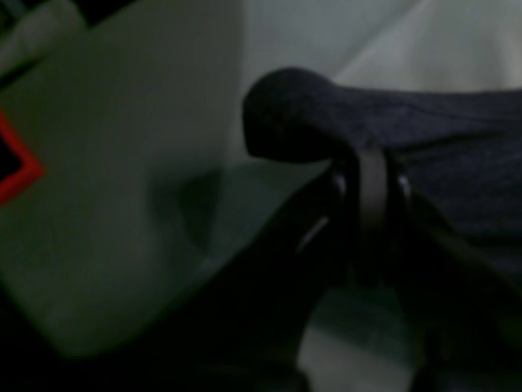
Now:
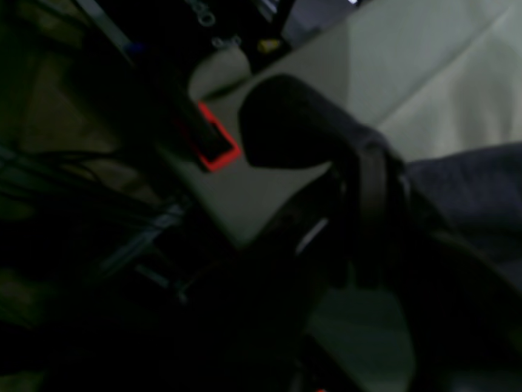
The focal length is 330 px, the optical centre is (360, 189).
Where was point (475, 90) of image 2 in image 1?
[447, 49]
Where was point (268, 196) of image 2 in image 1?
[95, 244]
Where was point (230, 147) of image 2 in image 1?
[20, 163]
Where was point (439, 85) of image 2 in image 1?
[392, 43]
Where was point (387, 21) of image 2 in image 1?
out of view
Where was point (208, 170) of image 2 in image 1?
out of view
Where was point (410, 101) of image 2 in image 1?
[346, 69]
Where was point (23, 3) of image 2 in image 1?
out of view
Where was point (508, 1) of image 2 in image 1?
out of view
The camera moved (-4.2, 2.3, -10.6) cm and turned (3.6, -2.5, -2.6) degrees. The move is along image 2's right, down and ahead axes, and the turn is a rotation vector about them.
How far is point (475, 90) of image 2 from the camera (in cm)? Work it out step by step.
In image 1: (447, 49)
Lens distortion: small
With the camera's turn undone = (447, 49) rotated by (-3.6, 2.5, 2.6) degrees = (466, 76)
Shift in y = 76 - 90 = -14 px
Pixels from centre = 76 - 189 = -113 px
Depth = (focal length * move down - pixels from centre * move ahead) / shift = (330 * 2.3 - (-113) * (-10.6)) / (-14) = (759 - 1197.8) / (-14) = -438.8 / (-14) = 31.3 cm
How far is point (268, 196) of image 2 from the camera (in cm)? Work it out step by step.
In image 1: (95, 244)
Lens distortion: small
With the camera's turn undone = (95, 244) rotated by (-3.6, 2.5, 2.6) degrees = (113, 252)
Shift in x = 113 - 268 = -155 px
Pixels from centre = 113 - 360 = -247 px
Depth = (focal length * move right - pixels from centre * move ahead) / shift = (330 * (-4.2) - (-247) * (-10.6)) / (-155) = (-1386 - 2618.2) / (-155) = -4004.2 / (-155) = 25.8 cm
